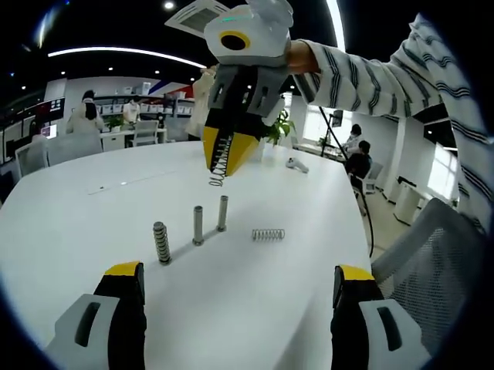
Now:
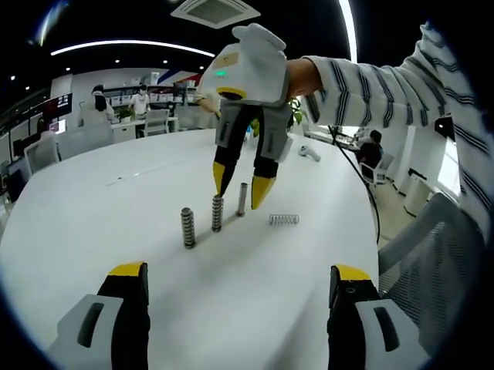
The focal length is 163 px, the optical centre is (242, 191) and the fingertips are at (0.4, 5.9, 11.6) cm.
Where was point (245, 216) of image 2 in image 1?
[226, 231]
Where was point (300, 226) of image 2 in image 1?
[287, 239]
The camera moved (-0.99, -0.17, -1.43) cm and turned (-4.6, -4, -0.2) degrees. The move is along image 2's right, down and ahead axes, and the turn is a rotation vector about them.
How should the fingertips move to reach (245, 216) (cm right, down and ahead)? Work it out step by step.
In image 1: (226, 231)
Lens distortion: small
Corrected for the turn = (226, 231) rotated by (4.6, 4, 0.2) degrees = (237, 217)
Disparity in x = 237 - 245 = -8 px, too small to triangulate
Depth by eye ~ 28.0 cm
Right of the camera ~ 0.4 cm
Down from the camera ~ 4.4 cm
Offset = (right, down, depth) - fingertips = (0.4, 4.4, 28.0) - (0.4, 5.9, 11.6) = (0.0, -1.5, 16.4) cm
Between the fingers? no
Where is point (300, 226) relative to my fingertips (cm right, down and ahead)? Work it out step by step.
In image 1: (287, 239)
Lens distortion: small
Corrected for the turn = (287, 239) rotated by (4.6, 4, 0.2) degrees = (298, 226)
Disparity in x = 298 - 300 = -2 px, too small to triangulate
Depth by eye ~ 27.1 cm
Right of the camera ~ 10.3 cm
Down from the camera ~ 6.2 cm
Offset = (right, down, depth) - fingertips = (10.3, 6.2, 27.1) - (0.4, 5.9, 11.6) = (9.9, 0.3, 15.5) cm
Between the fingers? no
